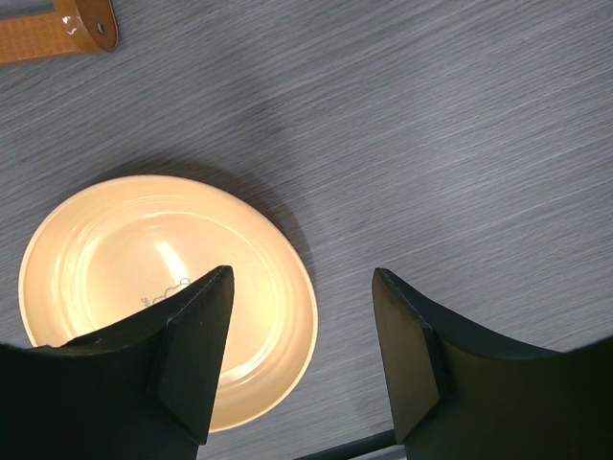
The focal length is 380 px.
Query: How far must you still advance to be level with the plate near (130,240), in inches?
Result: 3 in
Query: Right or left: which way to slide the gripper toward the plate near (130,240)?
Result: left
